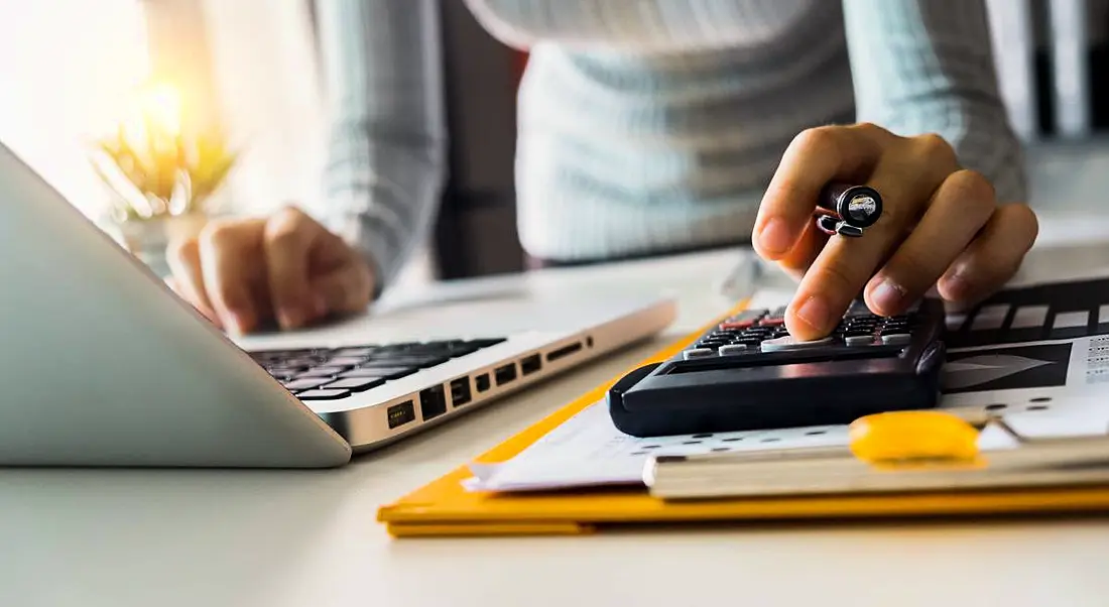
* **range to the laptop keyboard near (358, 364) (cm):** 66.4
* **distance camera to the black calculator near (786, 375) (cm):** 49.7
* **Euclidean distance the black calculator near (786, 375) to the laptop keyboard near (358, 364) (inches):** 8.8
